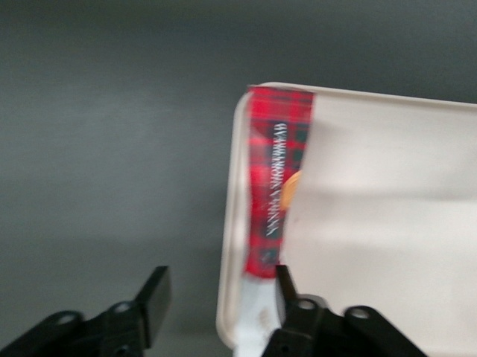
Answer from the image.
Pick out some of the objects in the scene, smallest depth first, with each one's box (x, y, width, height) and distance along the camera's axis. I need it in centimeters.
red plaid snack packet: [245, 86, 69, 192], 16.7 cm
white tray: [217, 83, 260, 274], 27.5 cm

